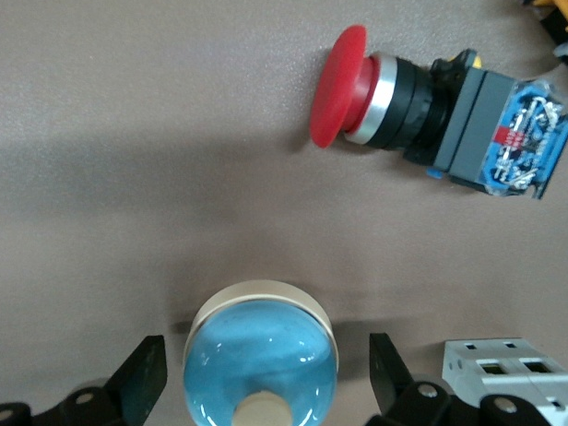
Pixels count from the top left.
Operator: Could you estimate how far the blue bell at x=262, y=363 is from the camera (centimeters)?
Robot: 12.0 centimeters
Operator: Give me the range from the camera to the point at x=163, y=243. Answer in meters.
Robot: 0.145 meters
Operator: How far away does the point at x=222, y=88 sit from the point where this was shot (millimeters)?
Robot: 130 millimeters
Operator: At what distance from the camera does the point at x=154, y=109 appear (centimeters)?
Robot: 13.2 centimeters
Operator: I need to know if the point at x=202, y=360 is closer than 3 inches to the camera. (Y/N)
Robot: N
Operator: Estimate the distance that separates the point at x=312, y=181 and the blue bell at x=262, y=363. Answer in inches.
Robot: 2.7 inches
